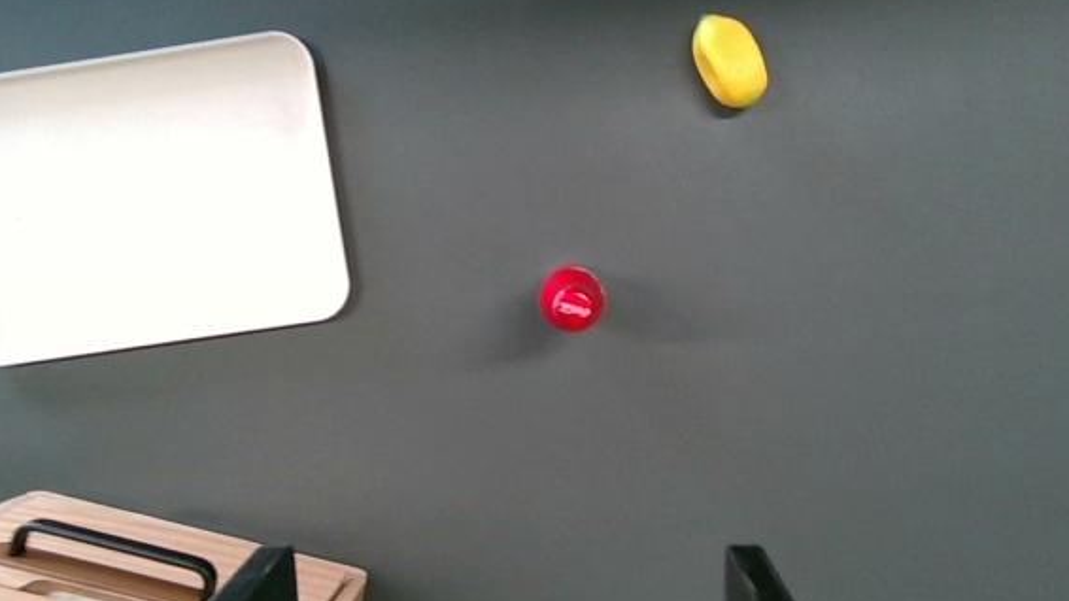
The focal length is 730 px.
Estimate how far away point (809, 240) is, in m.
0.679
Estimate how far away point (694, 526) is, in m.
0.699
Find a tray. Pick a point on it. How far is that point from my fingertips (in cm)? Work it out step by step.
Where the fingertips would meet: at (503, 559), depth ≈ 15.5 cm
Tray: at (138, 199), depth ≈ 67.4 cm
Forward = object depth - fingertip depth = 67.4 - 15.5 = 51.9 cm
Right of the fingertips ≈ -37.2 cm
Down from the fingertips ≈ -15.6 cm
Straight-line distance = √(forward² + right² + down²) = √(51.9² + (-37.2)² + (-15.6)²) = 65.7 cm
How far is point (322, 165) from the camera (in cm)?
67.1
